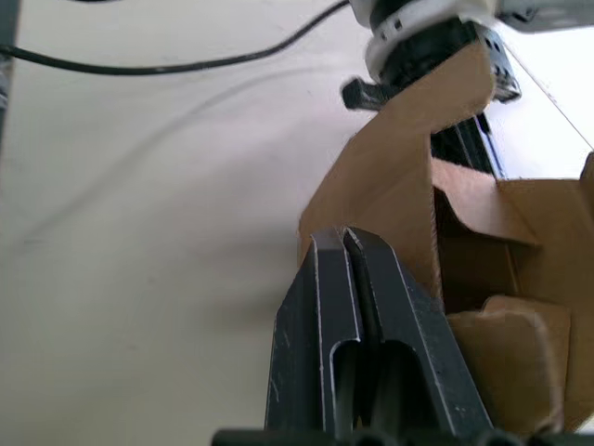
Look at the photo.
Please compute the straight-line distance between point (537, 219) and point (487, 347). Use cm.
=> 5.9
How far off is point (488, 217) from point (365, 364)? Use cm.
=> 6.7
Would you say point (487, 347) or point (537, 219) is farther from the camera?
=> point (537, 219)
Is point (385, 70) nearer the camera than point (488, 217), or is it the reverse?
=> point (488, 217)
